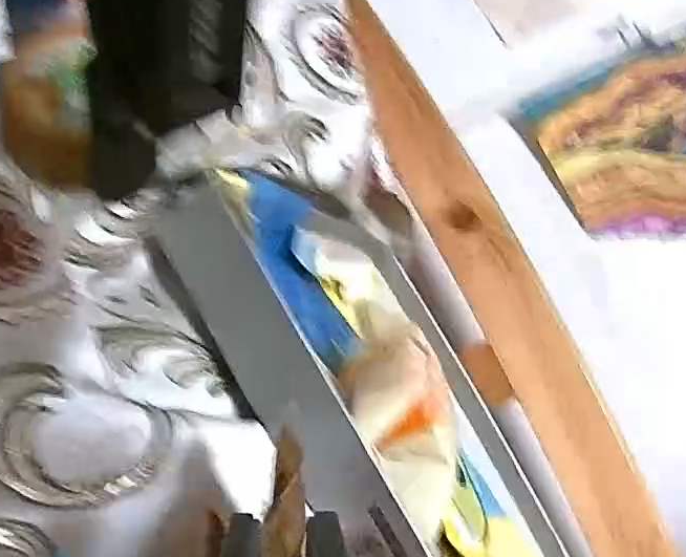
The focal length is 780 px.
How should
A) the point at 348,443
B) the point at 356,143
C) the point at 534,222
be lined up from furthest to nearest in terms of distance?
the point at 534,222 → the point at 356,143 → the point at 348,443

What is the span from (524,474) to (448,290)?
0.14 meters

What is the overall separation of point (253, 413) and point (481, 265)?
0.871 feet

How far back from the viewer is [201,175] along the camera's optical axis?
348 mm

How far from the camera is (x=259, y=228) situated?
0.38 meters

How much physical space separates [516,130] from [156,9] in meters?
0.55

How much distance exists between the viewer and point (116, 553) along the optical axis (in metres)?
0.21

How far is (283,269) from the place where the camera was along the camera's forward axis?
42.6 cm

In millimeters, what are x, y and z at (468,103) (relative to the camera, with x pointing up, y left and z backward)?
(147, -106, -636)

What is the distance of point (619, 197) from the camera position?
59.7 centimetres

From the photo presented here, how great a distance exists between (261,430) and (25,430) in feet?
0.40

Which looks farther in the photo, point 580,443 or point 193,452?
point 580,443

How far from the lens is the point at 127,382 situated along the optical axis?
0.916 feet

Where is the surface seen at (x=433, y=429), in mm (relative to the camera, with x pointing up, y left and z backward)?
(-58, -36, -298)

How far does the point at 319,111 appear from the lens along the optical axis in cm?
44.4

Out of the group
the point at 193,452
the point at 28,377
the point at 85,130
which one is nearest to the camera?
the point at 85,130

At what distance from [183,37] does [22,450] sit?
0.13 metres

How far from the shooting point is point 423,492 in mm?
293

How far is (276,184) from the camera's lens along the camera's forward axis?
1.285ft

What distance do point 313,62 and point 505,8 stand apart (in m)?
0.28

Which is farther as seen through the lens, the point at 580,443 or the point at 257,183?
the point at 580,443

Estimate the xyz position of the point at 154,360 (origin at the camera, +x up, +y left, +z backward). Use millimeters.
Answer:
(-32, 74, -299)

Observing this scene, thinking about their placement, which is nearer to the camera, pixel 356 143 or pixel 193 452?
pixel 193 452
